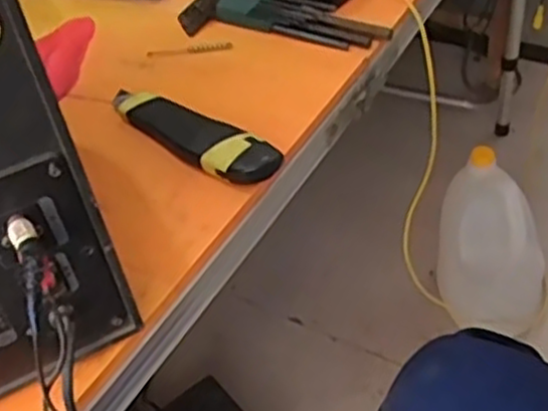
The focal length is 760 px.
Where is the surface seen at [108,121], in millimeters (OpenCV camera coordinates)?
(-125, -64, 577)

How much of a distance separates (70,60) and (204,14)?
0.121m

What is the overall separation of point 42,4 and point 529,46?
3.291 feet

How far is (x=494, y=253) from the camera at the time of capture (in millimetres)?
936

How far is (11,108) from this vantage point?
1.024 feet

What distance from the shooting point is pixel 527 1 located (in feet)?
3.916

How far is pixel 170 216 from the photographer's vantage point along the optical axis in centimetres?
49.6

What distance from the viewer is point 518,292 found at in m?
0.965

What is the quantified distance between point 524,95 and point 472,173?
48.7cm

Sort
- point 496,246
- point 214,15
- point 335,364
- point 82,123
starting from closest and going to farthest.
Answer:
1. point 82,123
2. point 214,15
3. point 496,246
4. point 335,364

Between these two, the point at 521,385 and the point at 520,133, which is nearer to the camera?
the point at 521,385

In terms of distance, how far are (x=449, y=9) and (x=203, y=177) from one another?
40.86 inches

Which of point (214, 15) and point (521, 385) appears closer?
point (521, 385)

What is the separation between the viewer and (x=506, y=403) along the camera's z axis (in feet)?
1.484

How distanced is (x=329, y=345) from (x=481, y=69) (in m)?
0.687

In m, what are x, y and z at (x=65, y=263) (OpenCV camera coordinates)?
(-0.101, 0.028, 0.370)

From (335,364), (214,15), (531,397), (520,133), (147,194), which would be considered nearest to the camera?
(531,397)

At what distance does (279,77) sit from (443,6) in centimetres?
91.6

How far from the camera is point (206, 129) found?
535mm

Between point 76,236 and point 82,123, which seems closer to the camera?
point 76,236

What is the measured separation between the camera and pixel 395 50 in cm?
66.6

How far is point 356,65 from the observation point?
1.996ft

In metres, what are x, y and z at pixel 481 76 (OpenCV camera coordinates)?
(0.393, -0.244, 1.444)
